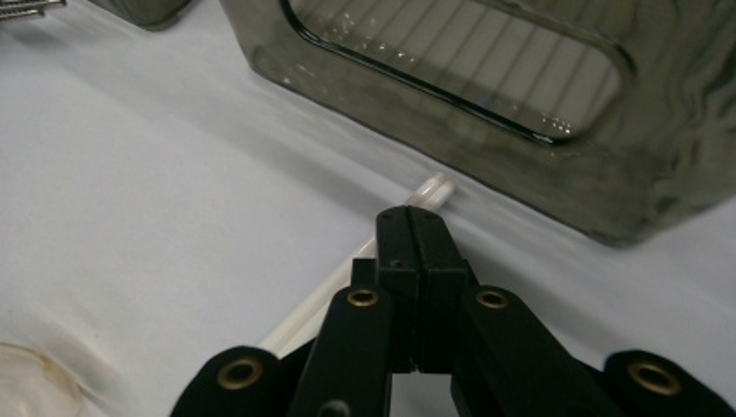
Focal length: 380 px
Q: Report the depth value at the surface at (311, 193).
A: Roughly 12.4 cm.
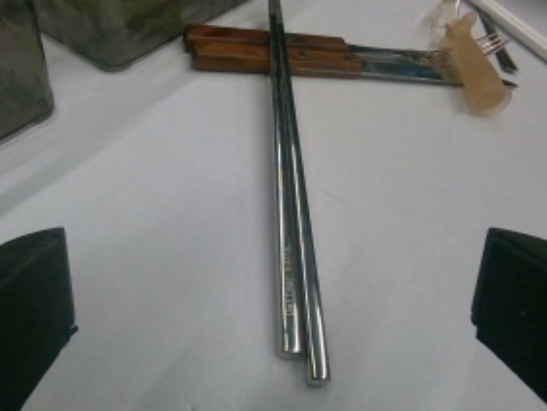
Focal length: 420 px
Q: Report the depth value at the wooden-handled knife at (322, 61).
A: Roughly 24.5 cm.
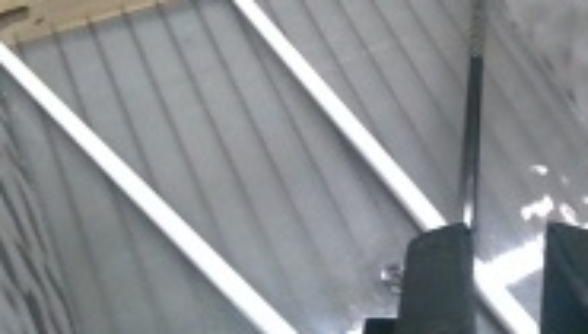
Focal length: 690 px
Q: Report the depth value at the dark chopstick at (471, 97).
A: Roughly 20.7 cm.
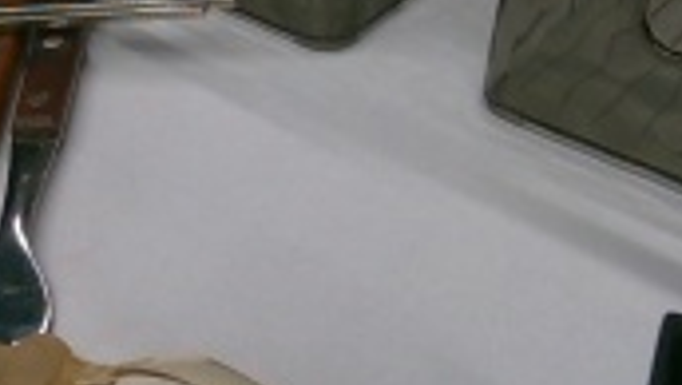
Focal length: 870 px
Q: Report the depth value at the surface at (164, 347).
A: Roughly 17.6 cm.
